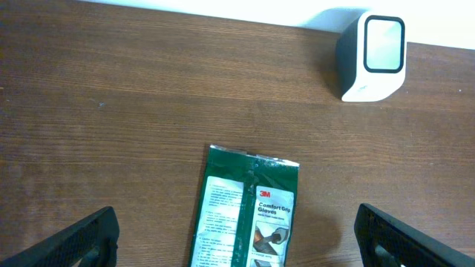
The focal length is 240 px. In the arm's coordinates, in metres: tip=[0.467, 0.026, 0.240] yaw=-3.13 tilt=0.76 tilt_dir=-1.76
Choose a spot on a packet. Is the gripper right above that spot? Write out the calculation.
Packet: pixel (248, 197)
Going straight down, the gripper lands at: (203, 208)
Gap right in the image ≈ 0.061 m
Gap up in the image ≈ 0.015 m
Image right, in the arm's axes = (cos(yaw), sin(yaw)) = (cos(-3.13), sin(-3.13)) = (-1.000, -0.012)
Image up, in the arm's axes = (-sin(yaw), cos(yaw)) = (0.012, -1.000)
Move = gap right × image right + gap up × image up = 0.061 × (-1.000, -0.012) + 0.015 × (0.012, -1.000) = (-0.061, -0.016) m
Target = tip + move = (0.467, 0.026) + (-0.061, -0.016) = (0.406, 0.010) m
Distance to move = √((-0.061)² + (-0.016)²) = 0.063 m
Lined up (within 0.02 m)? 0.063 ≥ 0.02, so no
